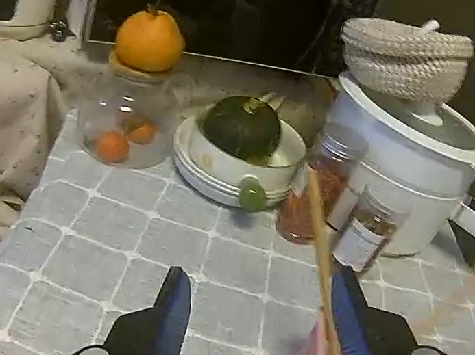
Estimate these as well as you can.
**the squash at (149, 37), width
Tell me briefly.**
Looks like 7.7cm.

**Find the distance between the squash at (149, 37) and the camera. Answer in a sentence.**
It's 45.0cm away.

